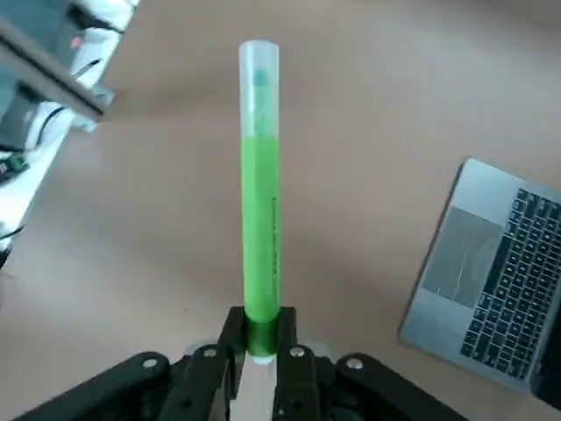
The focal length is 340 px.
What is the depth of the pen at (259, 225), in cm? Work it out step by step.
Actual span ≈ 12.8 cm
Opposite edges: (258, 40), (260, 359)
Span in pixels = √((260 − 258)² + (359 − 40)²) = 319 px
Distance from the camera = focal length × actual span ÷ span in pixels = 340 × 12.8 ÷ 319 = 13.6 cm
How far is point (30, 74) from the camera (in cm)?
40.6
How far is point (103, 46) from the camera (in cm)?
57.1
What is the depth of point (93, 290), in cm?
53.0
